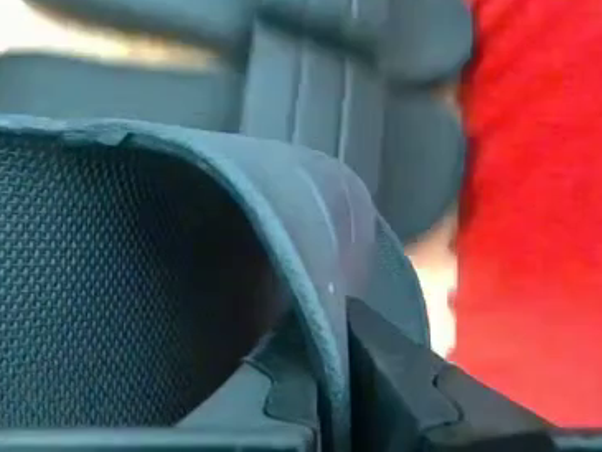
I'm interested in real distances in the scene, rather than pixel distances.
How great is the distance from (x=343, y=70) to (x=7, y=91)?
0.16 metres

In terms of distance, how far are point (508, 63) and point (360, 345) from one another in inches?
10.02

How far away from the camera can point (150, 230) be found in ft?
0.42

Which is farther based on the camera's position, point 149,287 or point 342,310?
point 149,287

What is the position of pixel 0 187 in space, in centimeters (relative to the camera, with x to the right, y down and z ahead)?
(-6.3, -0.8, 10.9)

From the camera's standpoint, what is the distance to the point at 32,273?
117 millimetres

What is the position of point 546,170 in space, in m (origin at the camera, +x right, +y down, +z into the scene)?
(0.109, -0.025, 0.242)

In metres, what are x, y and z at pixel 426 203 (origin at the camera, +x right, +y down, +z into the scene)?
(0.065, -0.012, 0.281)

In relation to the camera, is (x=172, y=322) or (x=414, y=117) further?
(x=414, y=117)

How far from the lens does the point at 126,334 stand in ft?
0.42

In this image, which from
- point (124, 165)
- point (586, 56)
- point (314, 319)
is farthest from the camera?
point (586, 56)

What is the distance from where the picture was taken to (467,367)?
0.895ft

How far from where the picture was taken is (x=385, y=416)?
2.77 inches

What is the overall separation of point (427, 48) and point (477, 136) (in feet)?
0.19

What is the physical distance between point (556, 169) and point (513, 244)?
4.0cm

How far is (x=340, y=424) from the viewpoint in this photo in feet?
0.23

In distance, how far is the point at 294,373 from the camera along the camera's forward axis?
7.0 centimetres

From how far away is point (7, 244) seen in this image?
4.45 inches

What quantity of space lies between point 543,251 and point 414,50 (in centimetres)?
13.7

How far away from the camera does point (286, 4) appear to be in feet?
0.85

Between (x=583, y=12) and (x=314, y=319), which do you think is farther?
(x=583, y=12)

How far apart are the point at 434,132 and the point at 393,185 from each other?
4.7 cm

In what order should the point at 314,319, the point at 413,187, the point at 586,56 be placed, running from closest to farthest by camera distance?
the point at 314,319, the point at 586,56, the point at 413,187
